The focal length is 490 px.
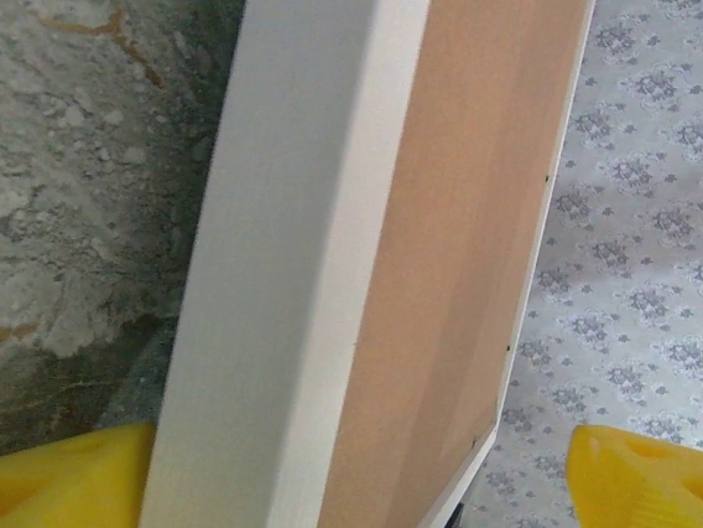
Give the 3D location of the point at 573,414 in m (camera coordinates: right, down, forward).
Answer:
(0.339, 0.229, 0.728)

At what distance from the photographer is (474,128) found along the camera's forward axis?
0.621 ft

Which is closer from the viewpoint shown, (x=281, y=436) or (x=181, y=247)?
(x=281, y=436)

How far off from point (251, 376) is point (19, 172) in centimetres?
4.5

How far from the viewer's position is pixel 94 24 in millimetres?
75

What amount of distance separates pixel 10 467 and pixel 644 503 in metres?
0.094

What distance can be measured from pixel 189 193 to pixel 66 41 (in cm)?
3.5

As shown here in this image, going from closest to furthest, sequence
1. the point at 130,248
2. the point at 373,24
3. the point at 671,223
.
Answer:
the point at 373,24 → the point at 130,248 → the point at 671,223

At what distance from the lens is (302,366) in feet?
0.239

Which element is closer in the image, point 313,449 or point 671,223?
point 313,449

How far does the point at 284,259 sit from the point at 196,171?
0.128 feet

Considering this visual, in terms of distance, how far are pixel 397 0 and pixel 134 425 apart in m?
0.084

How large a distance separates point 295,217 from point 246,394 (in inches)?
1.12

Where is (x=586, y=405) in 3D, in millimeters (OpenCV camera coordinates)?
(353, 213, 719)

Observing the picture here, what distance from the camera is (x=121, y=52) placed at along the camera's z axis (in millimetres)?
80

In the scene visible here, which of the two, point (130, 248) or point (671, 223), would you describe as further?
point (671, 223)

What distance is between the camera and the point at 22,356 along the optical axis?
0.254 ft

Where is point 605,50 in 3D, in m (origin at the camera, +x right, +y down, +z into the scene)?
(0.356, -0.299, 0.672)

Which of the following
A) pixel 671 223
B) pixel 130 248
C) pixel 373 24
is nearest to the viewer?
pixel 373 24

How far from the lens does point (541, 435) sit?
0.752 m

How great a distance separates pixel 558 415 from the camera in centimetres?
73.8

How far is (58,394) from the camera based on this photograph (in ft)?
0.279

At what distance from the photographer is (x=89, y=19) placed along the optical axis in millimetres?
74
